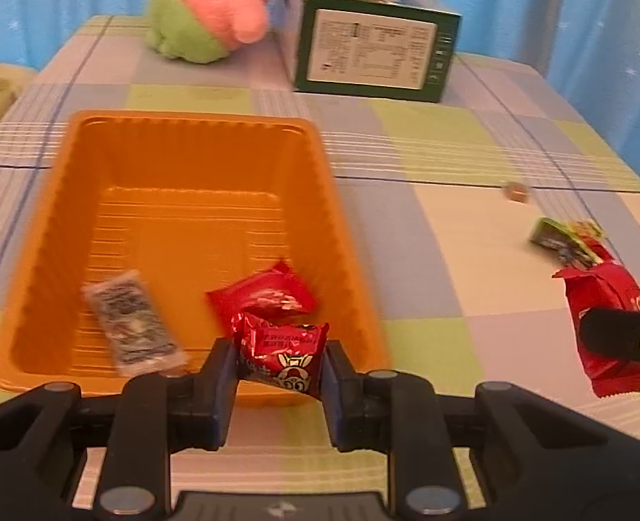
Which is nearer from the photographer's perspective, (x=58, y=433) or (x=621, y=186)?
(x=58, y=433)

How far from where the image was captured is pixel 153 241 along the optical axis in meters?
0.41

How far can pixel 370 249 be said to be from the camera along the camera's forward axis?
0.45 meters

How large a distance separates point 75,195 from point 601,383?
1.202 feet

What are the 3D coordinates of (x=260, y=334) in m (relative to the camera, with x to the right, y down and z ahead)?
(-0.017, 0.022, 0.153)

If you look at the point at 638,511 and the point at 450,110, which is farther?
the point at 450,110

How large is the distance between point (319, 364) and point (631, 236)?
0.54m

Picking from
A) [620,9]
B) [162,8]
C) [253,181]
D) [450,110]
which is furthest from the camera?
[620,9]

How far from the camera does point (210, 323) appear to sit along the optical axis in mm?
360

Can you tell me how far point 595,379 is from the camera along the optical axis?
20.2 cm

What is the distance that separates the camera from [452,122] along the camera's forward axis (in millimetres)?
642

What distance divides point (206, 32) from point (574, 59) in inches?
30.37

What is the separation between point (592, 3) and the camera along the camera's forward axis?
0.85 meters

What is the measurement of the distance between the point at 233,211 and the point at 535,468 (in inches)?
15.85

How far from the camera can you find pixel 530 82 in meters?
0.82

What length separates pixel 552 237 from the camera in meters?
0.47

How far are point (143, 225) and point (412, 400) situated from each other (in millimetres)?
366

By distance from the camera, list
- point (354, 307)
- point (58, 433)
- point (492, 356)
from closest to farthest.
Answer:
point (58, 433) → point (354, 307) → point (492, 356)

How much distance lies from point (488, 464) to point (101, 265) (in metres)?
0.35

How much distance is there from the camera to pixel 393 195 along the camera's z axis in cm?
50.8

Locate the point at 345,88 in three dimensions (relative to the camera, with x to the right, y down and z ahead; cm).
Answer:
(3.4, -21.7, 63.8)

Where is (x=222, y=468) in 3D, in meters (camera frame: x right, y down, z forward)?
(-0.056, 0.123, 0.287)

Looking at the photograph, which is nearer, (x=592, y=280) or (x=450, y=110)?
(x=592, y=280)
